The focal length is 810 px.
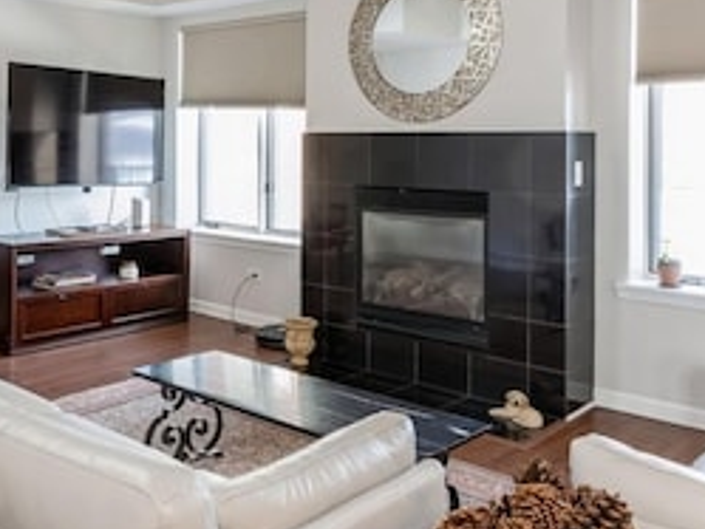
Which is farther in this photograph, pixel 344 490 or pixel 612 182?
pixel 612 182

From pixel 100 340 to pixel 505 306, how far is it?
2.58 meters

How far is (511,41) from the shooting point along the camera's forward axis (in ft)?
14.3

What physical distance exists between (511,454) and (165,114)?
150 inches

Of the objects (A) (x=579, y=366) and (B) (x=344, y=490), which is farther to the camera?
(A) (x=579, y=366)

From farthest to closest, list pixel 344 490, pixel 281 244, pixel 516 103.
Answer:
pixel 281 244 > pixel 516 103 > pixel 344 490

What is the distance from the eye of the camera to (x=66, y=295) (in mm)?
5221

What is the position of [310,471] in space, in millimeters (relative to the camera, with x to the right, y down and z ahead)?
(-96, 391, 1652)

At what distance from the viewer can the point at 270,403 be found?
3212 millimetres

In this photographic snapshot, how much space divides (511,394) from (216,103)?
3176 mm

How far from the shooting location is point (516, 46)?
14.3 ft

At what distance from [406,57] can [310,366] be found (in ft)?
6.27

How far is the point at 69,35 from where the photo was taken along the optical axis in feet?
18.6

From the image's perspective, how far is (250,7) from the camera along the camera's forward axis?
585 cm

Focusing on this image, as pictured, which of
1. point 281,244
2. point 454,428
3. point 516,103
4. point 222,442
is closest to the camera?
point 454,428

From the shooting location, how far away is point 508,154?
439 centimetres

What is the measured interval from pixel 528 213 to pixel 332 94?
142 centimetres

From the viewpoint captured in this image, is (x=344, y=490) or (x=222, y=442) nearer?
(x=344, y=490)

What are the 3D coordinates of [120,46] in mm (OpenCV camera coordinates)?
(-1822, -1708, 6028)

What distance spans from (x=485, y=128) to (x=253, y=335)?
220cm

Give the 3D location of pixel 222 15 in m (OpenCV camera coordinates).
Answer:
(-1.01, -1.93, 6.05)

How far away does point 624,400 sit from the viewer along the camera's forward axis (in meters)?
4.63

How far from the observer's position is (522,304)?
4441 mm
